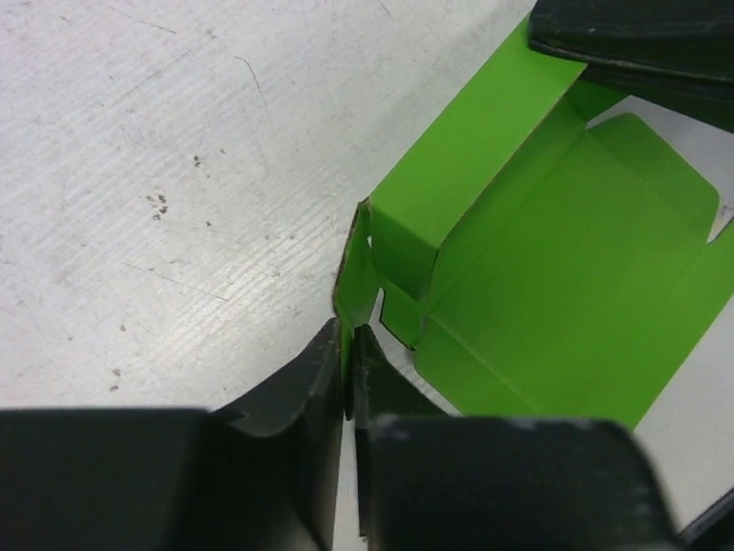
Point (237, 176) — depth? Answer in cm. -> ~20.1 centimeters
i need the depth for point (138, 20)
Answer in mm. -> ~199 millimeters
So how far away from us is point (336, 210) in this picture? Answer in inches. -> ~8.0 inches
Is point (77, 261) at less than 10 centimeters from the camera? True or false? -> false
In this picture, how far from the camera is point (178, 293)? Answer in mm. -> ~198 millimeters
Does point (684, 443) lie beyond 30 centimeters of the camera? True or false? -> false
